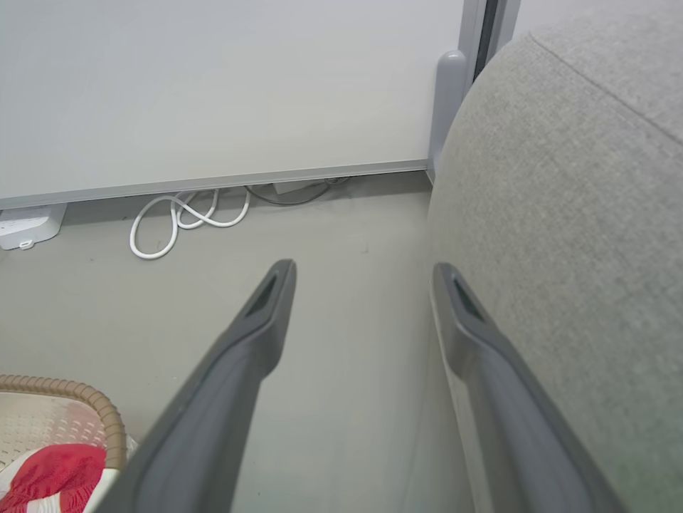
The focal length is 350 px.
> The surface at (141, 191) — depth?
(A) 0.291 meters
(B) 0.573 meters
B
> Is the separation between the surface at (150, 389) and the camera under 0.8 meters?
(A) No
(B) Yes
B
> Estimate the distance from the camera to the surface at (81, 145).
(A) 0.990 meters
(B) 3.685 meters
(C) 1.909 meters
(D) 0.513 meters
D
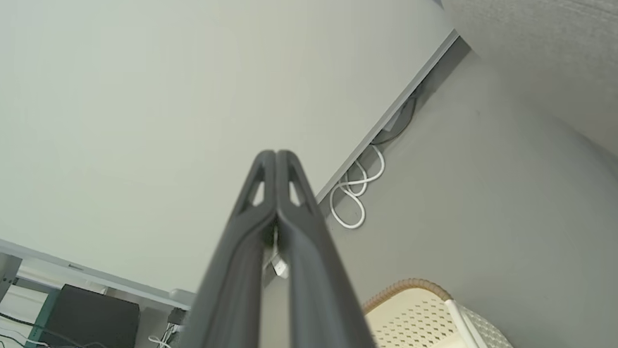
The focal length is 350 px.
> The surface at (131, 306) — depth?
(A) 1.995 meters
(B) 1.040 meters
A
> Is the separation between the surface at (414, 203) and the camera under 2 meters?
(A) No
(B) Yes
B
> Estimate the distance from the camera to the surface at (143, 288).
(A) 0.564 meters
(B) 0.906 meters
B
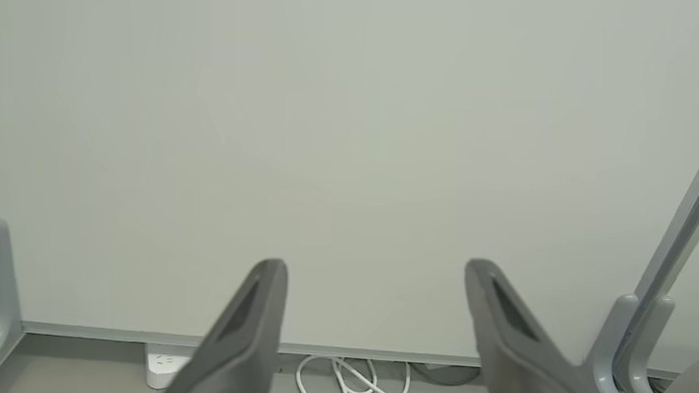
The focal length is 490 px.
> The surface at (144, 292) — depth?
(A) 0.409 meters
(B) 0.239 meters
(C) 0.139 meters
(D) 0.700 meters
D
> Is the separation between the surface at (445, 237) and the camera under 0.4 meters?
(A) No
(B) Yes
A
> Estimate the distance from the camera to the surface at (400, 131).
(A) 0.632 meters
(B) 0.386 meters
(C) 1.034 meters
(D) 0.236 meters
A
